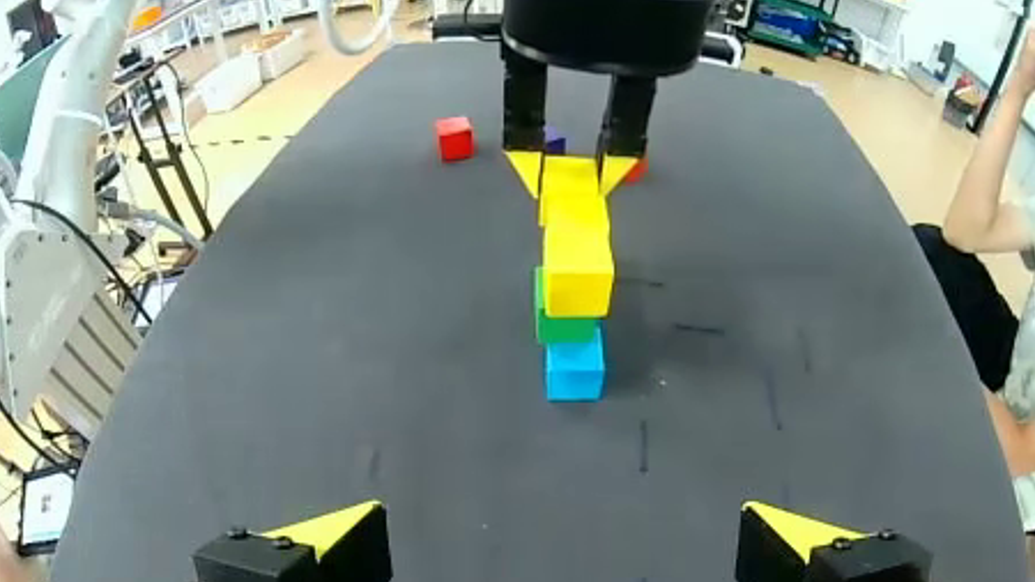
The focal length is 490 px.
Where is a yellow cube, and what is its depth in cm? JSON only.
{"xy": [578, 251], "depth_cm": 22.0}
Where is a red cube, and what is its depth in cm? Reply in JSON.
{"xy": [456, 132], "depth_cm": 40.1}
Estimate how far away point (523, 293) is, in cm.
32.2
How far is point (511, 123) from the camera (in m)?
0.224
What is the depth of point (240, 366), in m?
0.270
